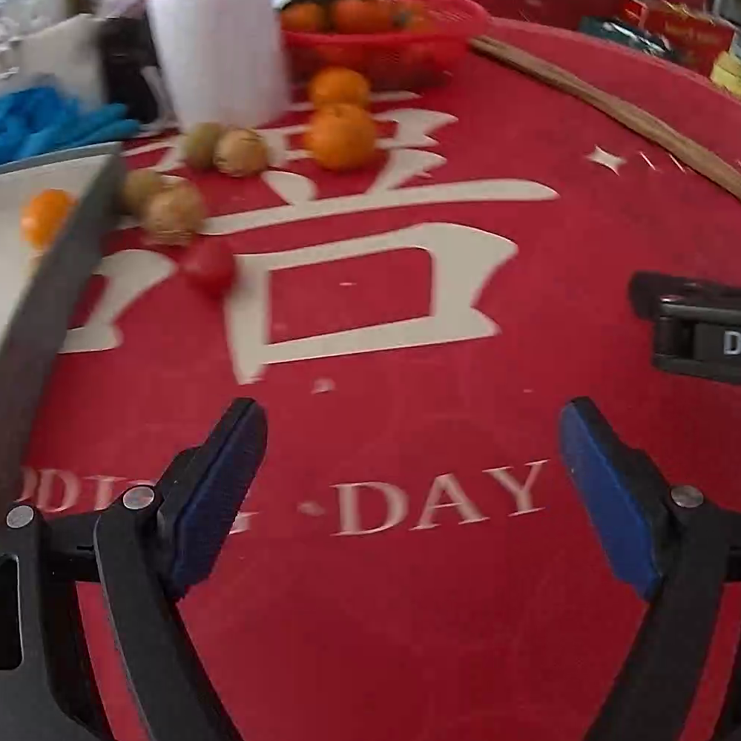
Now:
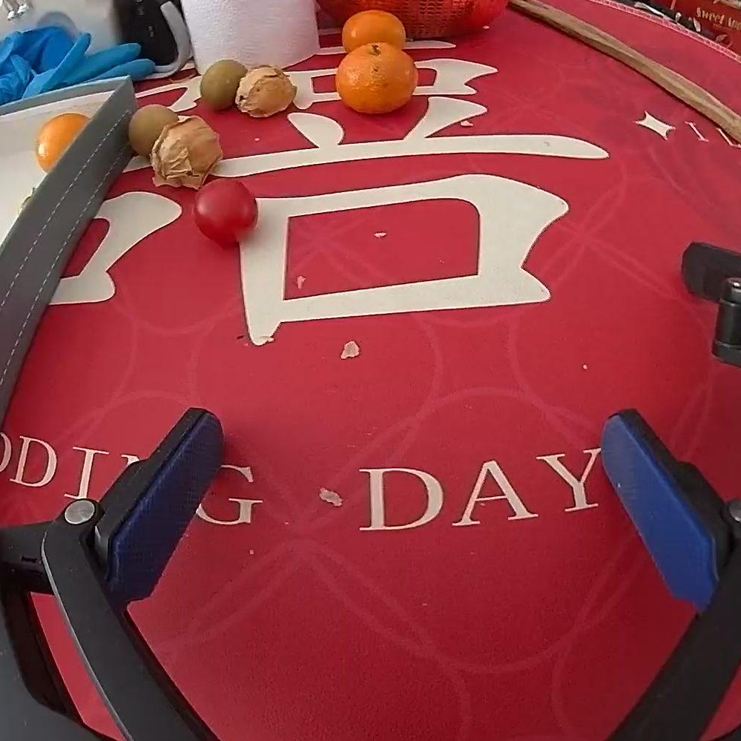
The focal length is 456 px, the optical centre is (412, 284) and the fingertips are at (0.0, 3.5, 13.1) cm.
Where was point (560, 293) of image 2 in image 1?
[508, 327]
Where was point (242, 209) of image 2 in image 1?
[226, 264]
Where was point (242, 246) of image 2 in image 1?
[228, 298]
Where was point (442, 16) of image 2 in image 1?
[403, 69]
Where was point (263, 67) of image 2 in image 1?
[238, 129]
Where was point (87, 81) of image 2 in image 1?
[79, 142]
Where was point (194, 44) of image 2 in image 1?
[175, 104]
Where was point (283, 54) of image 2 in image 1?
[258, 113]
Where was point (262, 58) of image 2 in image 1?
[239, 118]
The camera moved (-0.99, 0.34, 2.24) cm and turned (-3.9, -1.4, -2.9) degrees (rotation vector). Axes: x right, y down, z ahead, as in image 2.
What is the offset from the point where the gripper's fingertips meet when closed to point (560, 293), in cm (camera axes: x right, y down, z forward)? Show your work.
In image 1: (508, 327)
Lens distortion: too large to triangulate
Estimated depth: about 14.6 cm
Right of the camera: about 4.9 cm
Down from the camera: about 0.3 cm
From the fingertips = (right, down, depth) - fingertips = (4.9, 0.3, 14.6) - (0.0, 3.5, 13.1) = (4.9, -3.2, 1.5) cm
Between the fingers? no
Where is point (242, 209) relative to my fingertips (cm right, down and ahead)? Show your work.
In image 1: (226, 264)
Lens distortion: too large to triangulate
Estimated depth: about 14.6 cm
Right of the camera: about -5.8 cm
Down from the camera: about -2.5 cm
From the fingertips = (right, down, depth) - fingertips = (-5.8, -2.5, 14.6) - (0.0, 3.5, 13.1) = (-5.8, -6.0, 1.5) cm
Between the fingers? no
